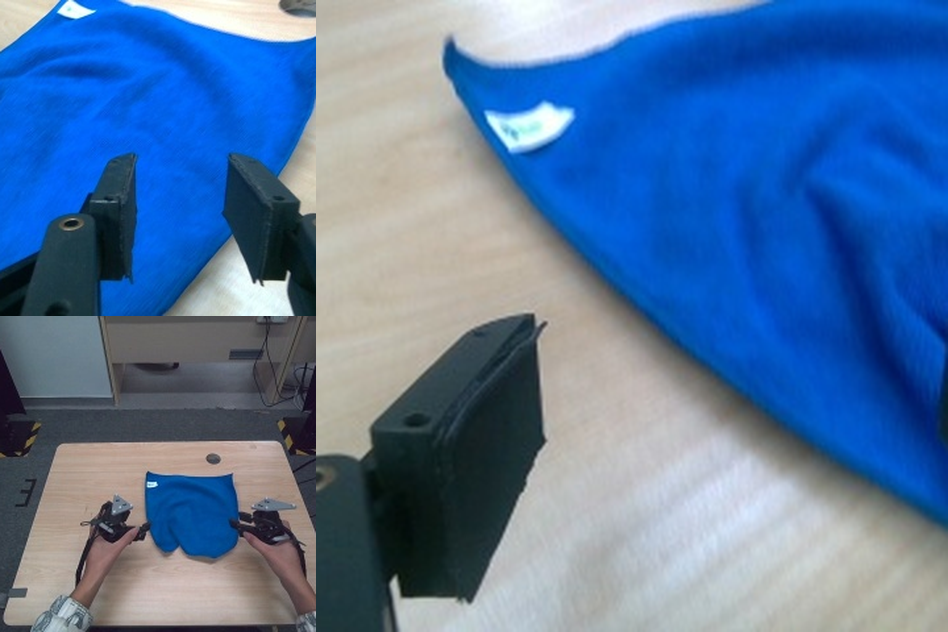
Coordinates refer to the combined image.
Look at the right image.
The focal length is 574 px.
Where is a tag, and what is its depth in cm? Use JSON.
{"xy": [530, 127], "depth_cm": 22.7}
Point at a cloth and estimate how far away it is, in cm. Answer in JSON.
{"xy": [860, 224], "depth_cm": 19.1}
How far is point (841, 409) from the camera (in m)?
0.166
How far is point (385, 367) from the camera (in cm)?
17.1
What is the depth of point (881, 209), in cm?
19.3
